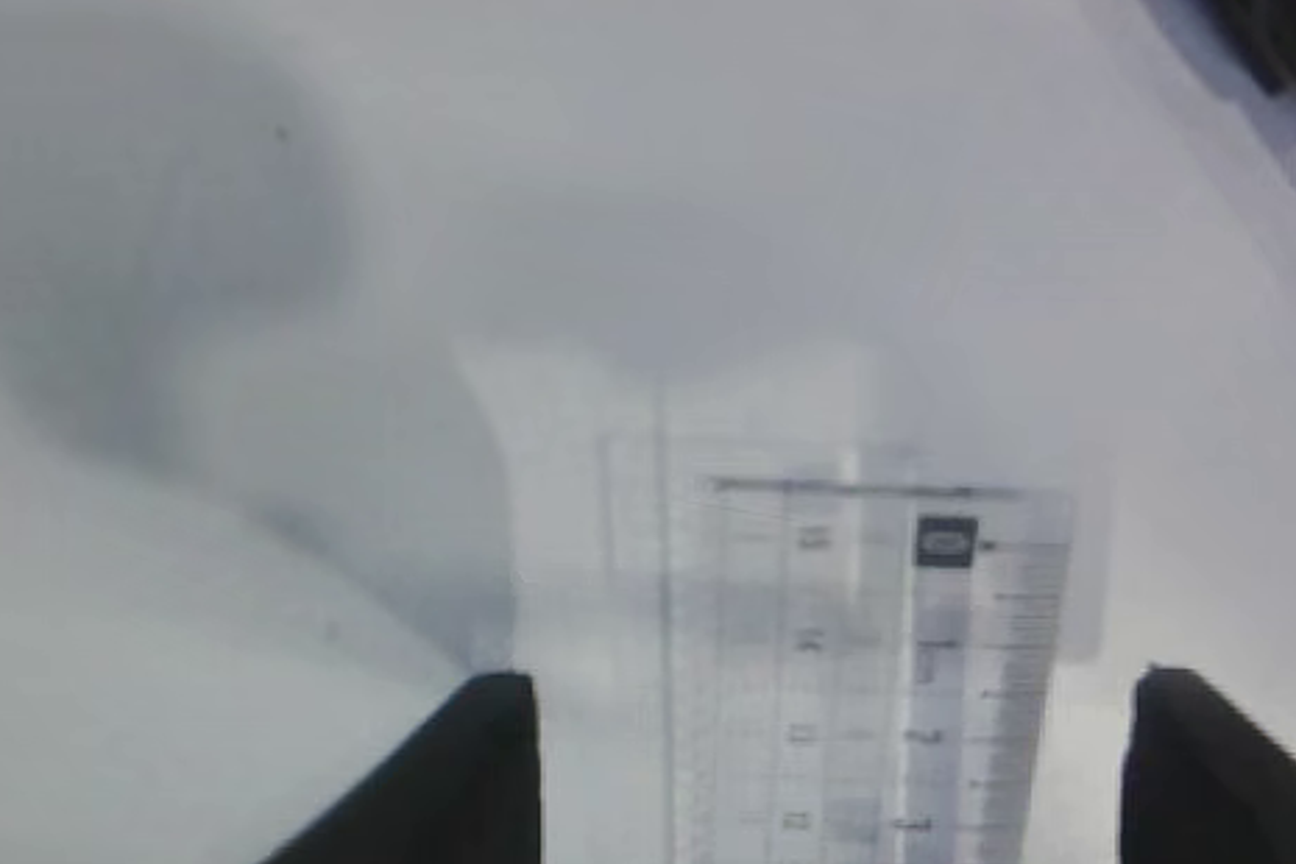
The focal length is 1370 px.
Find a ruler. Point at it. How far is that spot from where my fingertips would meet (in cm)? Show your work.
Where the fingertips would meet: pixel (834, 768), depth ≈ 12.0 cm
Ruler: pixel (865, 622), depth ≈ 13.5 cm
Ahead = object depth − fingertip depth = 13.5 − 12.0 = 1.5 cm
Right of the fingertips ≈ 0.3 cm
Down from the fingertips ≈ -1.1 cm
Distance = √(ahead² + right² + down²) = √(1.5² + 0.3² + (-1.1)²) = 1.9 cm
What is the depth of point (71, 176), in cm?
11.9
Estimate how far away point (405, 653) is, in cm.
13.5
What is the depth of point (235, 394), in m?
0.12
